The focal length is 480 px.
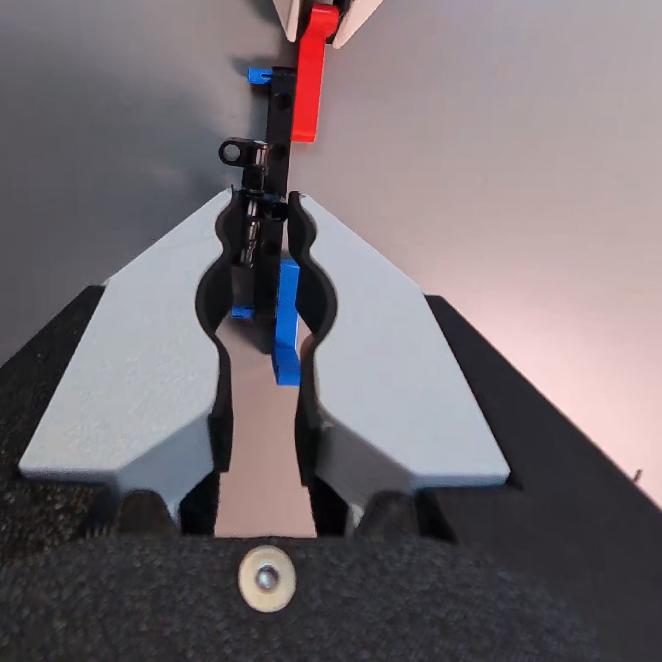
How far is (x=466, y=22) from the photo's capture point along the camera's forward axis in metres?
0.154

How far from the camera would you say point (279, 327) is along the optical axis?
172 mm

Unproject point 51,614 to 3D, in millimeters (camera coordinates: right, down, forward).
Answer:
(-28, 27, 50)

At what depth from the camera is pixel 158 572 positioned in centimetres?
5.4

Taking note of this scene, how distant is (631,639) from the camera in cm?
6.0

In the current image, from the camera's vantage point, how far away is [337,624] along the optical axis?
0.174 feet

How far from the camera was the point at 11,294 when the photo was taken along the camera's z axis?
0.155 m

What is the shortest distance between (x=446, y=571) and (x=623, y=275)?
0.183 m

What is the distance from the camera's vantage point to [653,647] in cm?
6.0

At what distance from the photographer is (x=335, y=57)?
14.9 cm

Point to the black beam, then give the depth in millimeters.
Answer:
(277, 127), 146 millimeters

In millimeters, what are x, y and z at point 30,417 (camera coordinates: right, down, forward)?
(-44, 12, 68)
